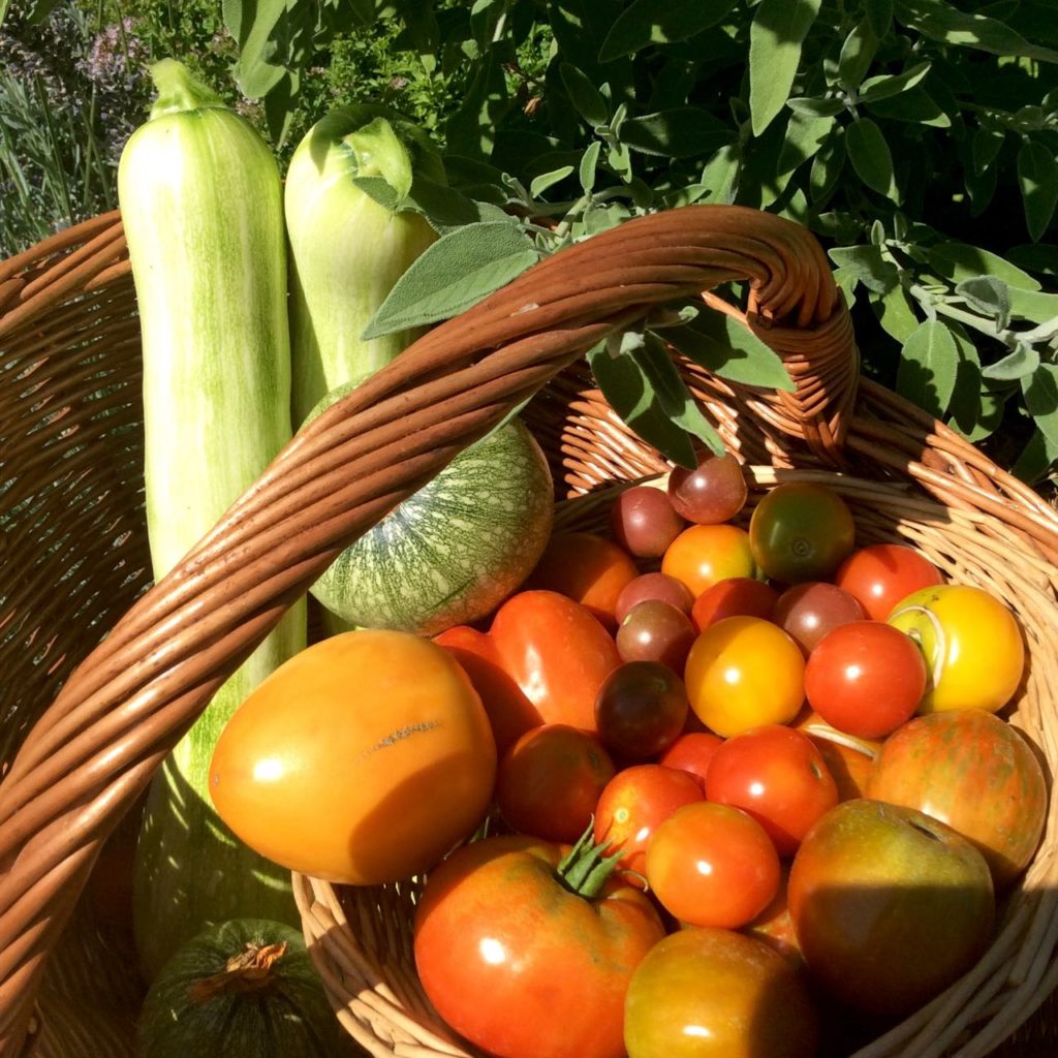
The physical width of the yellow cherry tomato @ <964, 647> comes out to 4.7 centimetres.
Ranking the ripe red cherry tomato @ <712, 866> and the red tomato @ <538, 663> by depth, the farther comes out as the red tomato.
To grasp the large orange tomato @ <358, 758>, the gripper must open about 7.9 centimetres.
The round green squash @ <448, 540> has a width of 9.7 centimetres.
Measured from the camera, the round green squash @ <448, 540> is 59.6 centimetres away.
